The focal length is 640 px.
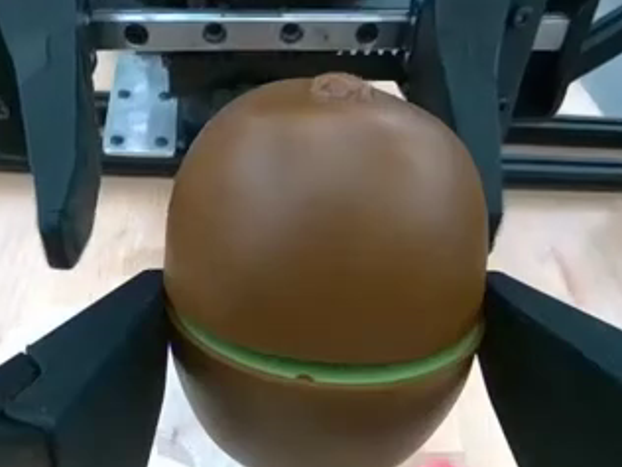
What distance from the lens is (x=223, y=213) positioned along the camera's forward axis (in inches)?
3.35

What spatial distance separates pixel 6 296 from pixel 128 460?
1.063 ft

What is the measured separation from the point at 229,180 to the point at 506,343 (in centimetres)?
4.7

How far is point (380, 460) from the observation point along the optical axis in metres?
0.097

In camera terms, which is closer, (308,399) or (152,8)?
(308,399)

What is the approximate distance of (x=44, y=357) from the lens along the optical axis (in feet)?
0.238

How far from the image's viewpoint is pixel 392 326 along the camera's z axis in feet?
0.278

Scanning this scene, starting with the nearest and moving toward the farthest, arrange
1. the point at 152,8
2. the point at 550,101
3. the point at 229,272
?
the point at 229,272 → the point at 152,8 → the point at 550,101

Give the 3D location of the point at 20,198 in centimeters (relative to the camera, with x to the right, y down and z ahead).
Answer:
(-19.6, -2.4, 41.7)

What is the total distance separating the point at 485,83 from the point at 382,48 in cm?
4.8

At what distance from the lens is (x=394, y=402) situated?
0.089 meters

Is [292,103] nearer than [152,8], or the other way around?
[292,103]

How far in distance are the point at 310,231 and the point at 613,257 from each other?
1.460 ft

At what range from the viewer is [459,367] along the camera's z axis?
9.4 cm

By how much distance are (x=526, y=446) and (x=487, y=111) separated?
0.064 meters

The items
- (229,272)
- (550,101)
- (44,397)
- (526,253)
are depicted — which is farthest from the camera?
(526,253)

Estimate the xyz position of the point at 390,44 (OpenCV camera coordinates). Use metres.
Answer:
(0.021, -0.051, 0.169)

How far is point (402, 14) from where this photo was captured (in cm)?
16.5

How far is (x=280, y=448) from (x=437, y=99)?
0.076m

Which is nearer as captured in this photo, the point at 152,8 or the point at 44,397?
the point at 44,397

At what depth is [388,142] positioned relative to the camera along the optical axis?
8.5cm

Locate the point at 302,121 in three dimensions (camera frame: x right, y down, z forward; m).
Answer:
(-0.001, -0.015, 0.085)

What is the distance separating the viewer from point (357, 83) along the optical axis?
92 mm
